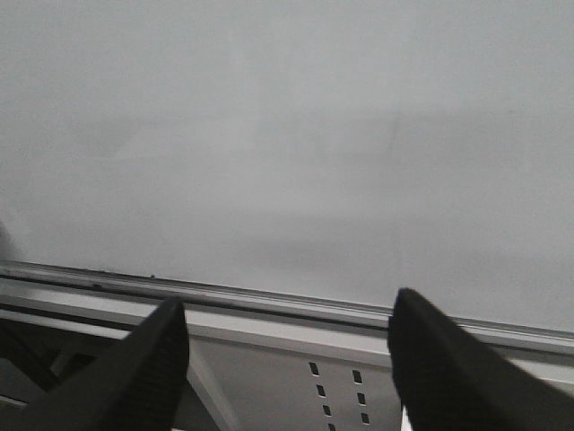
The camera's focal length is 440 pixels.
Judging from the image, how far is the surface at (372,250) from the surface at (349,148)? Somewhere around 7.4 centimetres.
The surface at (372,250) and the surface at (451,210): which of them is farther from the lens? The surface at (372,250) is further.
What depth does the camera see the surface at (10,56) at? The camera is 24.5 centimetres from the surface at (10,56).
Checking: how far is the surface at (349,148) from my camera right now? I'd estimate 22.2 centimetres.
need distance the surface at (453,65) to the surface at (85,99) Around 19.5 centimetres.
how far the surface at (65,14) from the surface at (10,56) About 5.3 centimetres, straight-line.
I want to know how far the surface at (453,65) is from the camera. It's about 18.2 centimetres away.
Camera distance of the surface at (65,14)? That's 21.8 centimetres.
